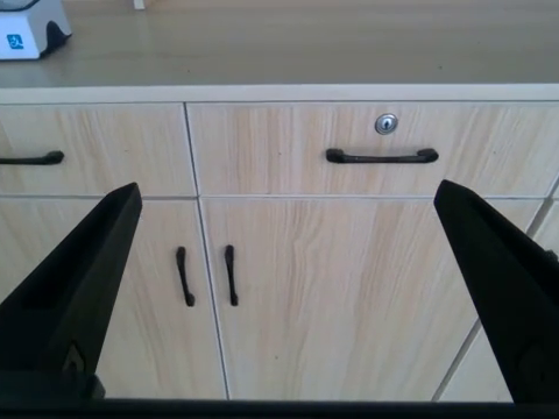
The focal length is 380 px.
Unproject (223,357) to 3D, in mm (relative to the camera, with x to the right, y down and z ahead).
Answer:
(-109, 287, 730)

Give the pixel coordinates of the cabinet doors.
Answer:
(334,304)

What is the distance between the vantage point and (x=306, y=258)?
57.0 centimetres

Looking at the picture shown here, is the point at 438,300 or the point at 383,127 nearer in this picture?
the point at 383,127

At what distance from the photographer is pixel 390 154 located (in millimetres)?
458

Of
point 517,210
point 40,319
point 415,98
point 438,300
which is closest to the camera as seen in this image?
point 40,319

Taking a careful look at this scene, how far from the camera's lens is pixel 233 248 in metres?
0.544

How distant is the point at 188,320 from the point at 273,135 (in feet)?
1.243

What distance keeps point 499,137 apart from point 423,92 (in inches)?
4.72

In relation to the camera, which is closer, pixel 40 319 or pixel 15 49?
pixel 40 319

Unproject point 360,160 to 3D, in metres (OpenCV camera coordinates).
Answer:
(0.094, -0.057, 0.446)

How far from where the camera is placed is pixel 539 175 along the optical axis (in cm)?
48.9

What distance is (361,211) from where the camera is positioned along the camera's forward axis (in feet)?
1.678

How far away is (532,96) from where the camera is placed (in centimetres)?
41.6

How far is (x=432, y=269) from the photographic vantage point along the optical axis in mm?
585

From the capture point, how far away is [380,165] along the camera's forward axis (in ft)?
1.531

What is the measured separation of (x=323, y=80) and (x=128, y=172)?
258mm

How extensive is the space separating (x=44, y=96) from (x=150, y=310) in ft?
1.245
